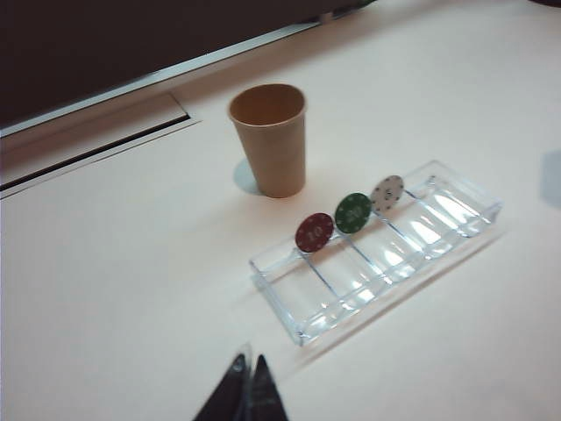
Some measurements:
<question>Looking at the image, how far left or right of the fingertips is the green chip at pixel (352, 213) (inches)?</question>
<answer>Looks like 2.5 inches right.</answer>
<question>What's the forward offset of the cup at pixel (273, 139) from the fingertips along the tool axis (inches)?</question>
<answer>Approx. 10.5 inches.</answer>
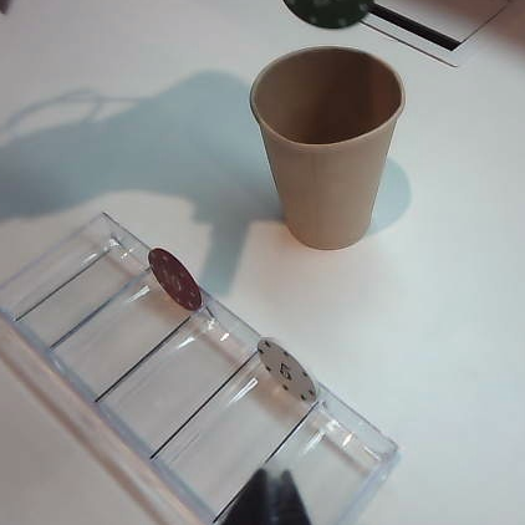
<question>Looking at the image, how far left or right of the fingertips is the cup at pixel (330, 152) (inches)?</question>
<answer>Looks like 0.3 inches right.</answer>
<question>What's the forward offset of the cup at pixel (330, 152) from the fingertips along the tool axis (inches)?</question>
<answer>Approx. 7.1 inches.</answer>
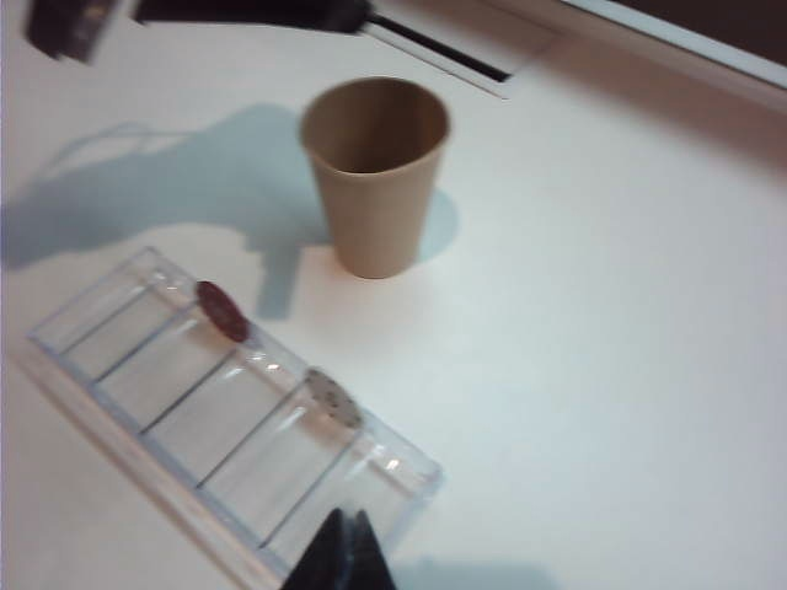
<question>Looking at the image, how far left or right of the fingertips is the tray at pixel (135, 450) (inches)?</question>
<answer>Looks like 4.8 inches left.</answer>
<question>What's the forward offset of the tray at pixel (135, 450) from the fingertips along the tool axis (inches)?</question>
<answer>Approx. 5.1 inches.</answer>
